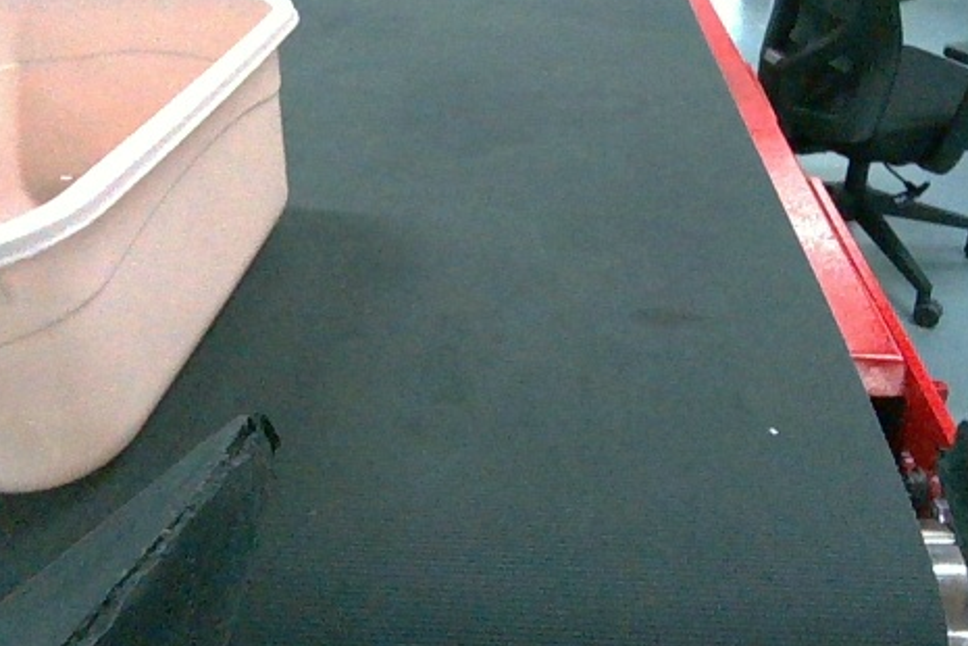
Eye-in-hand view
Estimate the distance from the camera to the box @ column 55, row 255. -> roughly 300 mm
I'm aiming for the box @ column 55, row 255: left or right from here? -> left
